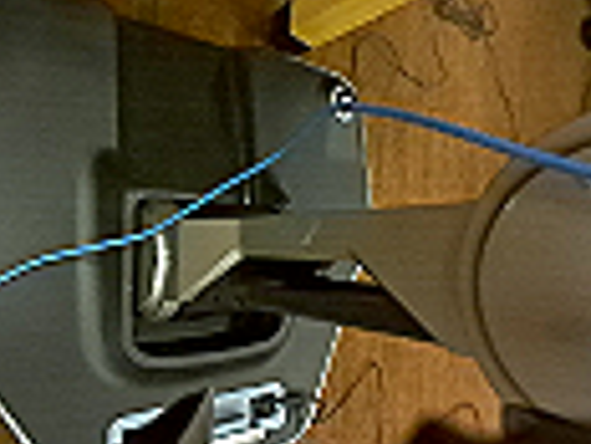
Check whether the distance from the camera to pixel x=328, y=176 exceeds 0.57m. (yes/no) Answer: yes
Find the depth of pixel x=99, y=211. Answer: approximately 0.465m
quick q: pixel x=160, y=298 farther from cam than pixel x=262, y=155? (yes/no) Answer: no
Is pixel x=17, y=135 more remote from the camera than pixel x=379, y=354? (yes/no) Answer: no
